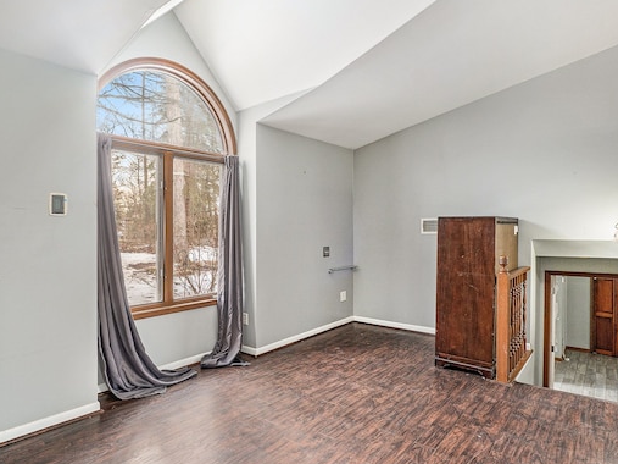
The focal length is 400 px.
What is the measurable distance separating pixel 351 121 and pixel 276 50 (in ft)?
4.84

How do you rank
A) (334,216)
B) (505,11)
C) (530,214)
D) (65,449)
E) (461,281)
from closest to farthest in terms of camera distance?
1. (65,449)
2. (505,11)
3. (461,281)
4. (530,214)
5. (334,216)

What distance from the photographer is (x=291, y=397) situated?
3370mm

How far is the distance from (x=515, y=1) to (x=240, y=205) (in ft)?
10.1

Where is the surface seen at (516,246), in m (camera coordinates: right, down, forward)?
(2.44, 0.17, 4.81)

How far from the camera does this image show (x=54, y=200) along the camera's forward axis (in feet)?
9.21

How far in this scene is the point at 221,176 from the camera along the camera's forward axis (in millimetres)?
4406

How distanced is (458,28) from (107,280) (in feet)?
11.5

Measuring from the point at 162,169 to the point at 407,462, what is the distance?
3.16 meters

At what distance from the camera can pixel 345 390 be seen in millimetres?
3548

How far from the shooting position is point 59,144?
2.82 m

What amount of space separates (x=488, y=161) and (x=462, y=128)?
536 mm

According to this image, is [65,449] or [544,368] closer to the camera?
[65,449]

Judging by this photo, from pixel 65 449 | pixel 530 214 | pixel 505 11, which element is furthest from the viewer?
pixel 530 214

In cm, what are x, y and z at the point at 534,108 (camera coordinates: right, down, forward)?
(261, -143, 472)

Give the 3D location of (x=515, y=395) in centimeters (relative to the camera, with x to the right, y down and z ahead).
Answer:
(177, 140, 352)

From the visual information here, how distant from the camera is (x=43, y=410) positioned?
2.74 m

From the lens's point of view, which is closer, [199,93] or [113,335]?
[113,335]

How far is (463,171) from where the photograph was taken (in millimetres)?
5193

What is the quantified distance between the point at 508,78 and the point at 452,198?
1513 millimetres

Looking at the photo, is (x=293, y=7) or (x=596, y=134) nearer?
(x=293, y=7)

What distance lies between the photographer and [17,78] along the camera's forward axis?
2.63m

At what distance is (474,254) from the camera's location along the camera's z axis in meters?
3.99
